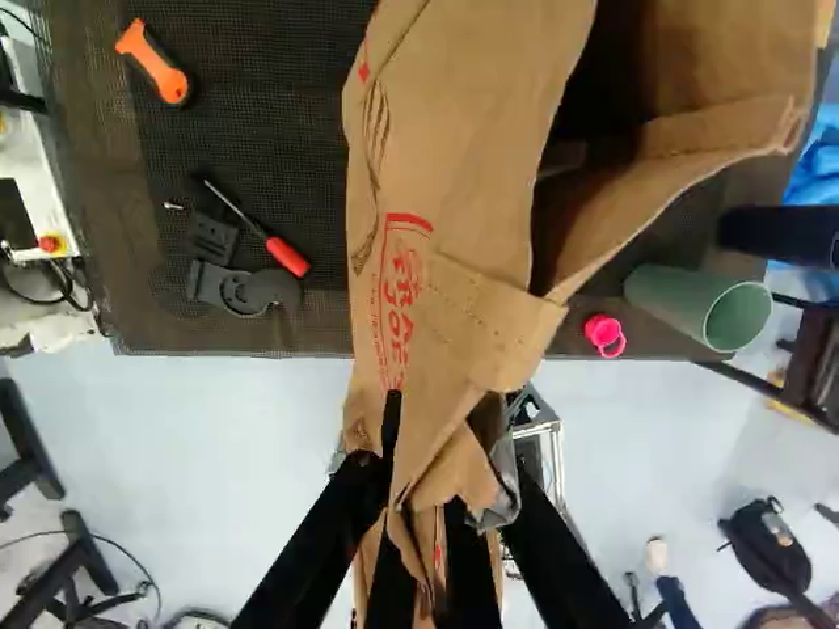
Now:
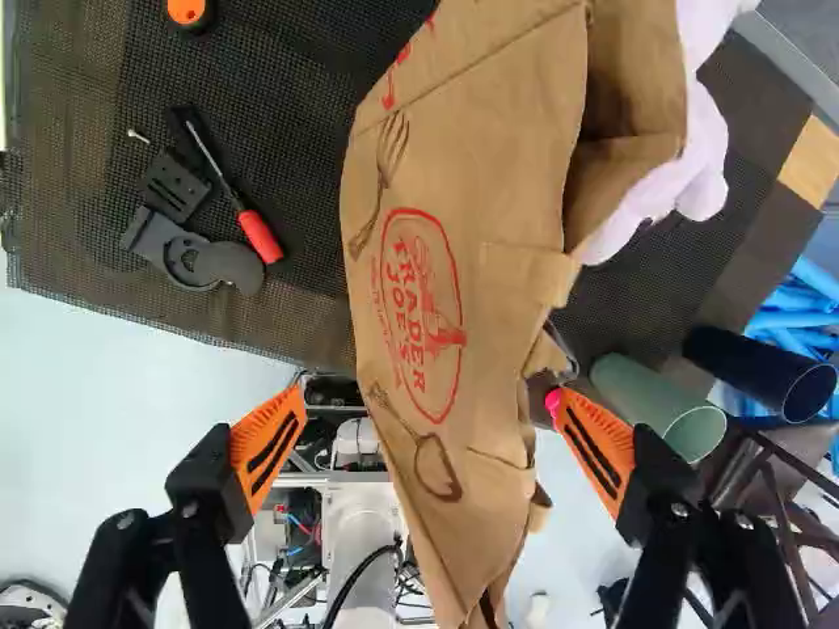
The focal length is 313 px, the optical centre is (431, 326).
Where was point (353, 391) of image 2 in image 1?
hidden
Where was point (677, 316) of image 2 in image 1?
[701, 208]
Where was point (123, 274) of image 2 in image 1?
[197, 320]
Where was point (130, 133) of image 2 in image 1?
[166, 205]
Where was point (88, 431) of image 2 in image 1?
[208, 471]
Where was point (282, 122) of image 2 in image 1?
[275, 154]
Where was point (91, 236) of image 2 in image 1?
[164, 297]
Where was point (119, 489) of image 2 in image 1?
[246, 514]
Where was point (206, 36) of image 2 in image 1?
[196, 105]
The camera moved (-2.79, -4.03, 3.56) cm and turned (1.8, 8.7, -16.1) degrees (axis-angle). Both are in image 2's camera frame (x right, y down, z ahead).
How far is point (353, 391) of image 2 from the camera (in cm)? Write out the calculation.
Same point in image 1: hidden, so can't triangulate
Estimated depth ~ 101.3 cm
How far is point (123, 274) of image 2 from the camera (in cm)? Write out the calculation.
Same point in image 1: (197, 320)
Lens distortion: small
With the camera's turn undone = (197, 320) rotated by (-1.8, -8.7, 16.1) degrees = (126, 249)
Disparity in y = 249 - 274 = -25 px
Pixels from centre = 249 - 326 = -77 px
Depth = (focal length * move down - pixels from centre * move ahead) / disparity = (313 * (-4.03) - (-77) * 3.56) / (-25) = (-1261.39 - (-274.12)) / (-25) = -987.27 / (-25) = 39.5 cm
